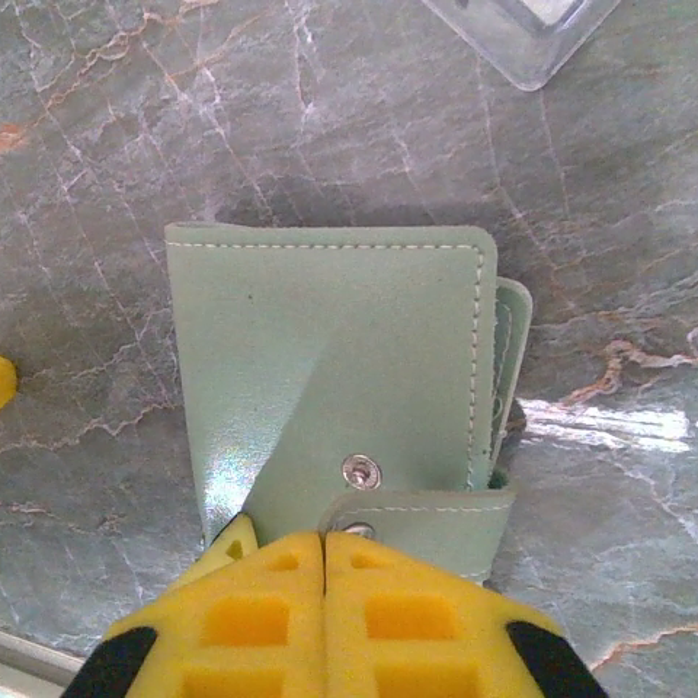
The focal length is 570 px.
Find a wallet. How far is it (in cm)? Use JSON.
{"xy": [339, 348], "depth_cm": 11.7}
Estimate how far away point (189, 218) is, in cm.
13.8
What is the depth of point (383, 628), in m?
0.072
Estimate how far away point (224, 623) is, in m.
0.071
